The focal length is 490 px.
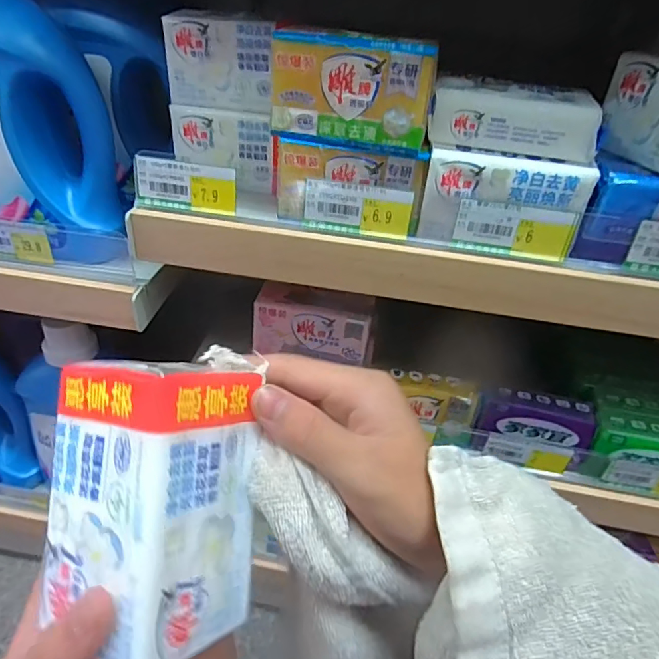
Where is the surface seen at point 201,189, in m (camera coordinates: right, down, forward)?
(-0.099, -0.108, 0.373)

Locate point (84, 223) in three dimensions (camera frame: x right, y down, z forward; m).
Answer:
(-0.222, -0.097, 0.435)

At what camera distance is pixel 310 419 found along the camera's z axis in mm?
207

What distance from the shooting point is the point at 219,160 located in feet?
1.389

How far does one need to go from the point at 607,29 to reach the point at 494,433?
1.511 feet

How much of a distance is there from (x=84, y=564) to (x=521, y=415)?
0.408 m

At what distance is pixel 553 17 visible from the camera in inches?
23.36

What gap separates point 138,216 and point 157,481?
0.266 m

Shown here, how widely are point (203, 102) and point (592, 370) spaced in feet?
1.580

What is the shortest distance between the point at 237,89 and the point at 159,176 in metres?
0.099

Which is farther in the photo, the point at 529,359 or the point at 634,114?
the point at 529,359

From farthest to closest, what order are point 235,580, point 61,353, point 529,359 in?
point 529,359 → point 61,353 → point 235,580

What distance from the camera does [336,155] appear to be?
34.9cm

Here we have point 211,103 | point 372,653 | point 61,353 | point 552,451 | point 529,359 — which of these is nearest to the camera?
point 372,653

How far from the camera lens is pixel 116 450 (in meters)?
0.182

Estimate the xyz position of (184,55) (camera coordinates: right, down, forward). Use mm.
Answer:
(-116, -217, 383)

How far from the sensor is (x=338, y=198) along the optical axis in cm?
36.3

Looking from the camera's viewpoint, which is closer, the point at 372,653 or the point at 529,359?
the point at 372,653

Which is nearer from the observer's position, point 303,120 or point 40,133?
point 303,120

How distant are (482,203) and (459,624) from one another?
0.864 feet

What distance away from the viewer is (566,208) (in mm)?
346

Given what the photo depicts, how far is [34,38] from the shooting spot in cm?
36.8

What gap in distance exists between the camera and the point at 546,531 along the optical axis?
211 millimetres
